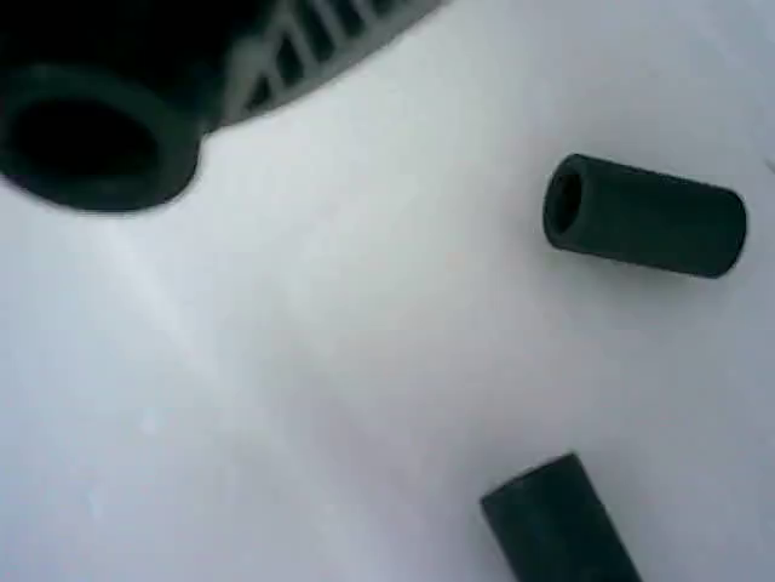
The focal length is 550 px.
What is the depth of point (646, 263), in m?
0.113
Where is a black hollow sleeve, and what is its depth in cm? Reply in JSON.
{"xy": [607, 209], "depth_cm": 10.5}
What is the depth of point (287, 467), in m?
0.096
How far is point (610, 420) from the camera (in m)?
0.118
